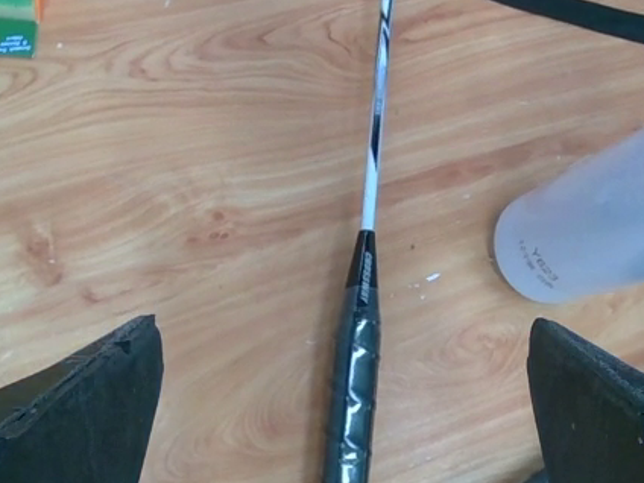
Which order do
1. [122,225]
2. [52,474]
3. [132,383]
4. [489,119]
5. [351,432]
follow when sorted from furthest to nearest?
[489,119], [122,225], [351,432], [132,383], [52,474]

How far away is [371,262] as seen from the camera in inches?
13.66

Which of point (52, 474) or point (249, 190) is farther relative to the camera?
point (249, 190)

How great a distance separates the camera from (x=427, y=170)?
1.275 ft

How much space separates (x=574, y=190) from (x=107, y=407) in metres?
0.255

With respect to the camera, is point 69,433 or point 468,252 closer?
point 69,433

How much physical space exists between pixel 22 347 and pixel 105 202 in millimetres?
84

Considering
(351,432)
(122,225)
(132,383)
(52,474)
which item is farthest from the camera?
(122,225)

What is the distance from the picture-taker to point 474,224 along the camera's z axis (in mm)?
387

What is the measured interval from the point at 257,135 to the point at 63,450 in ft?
0.959

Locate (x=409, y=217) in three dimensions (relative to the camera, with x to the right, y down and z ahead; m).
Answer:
(0.051, -0.014, 0.381)

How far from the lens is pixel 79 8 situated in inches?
14.63

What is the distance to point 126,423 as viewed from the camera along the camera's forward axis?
125mm

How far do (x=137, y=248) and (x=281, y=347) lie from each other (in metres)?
0.092

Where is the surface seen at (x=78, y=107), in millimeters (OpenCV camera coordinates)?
(-131, -72, 361)

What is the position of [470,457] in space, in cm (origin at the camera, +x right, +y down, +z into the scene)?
(8.2, 12.0, 35.8)

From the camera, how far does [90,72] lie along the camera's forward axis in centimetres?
36.6

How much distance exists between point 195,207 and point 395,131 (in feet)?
0.411

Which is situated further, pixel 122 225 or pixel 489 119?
pixel 489 119

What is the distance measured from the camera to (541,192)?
0.339 metres

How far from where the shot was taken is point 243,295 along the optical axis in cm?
35.5

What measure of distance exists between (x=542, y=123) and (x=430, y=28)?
93mm

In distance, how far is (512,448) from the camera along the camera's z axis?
363mm
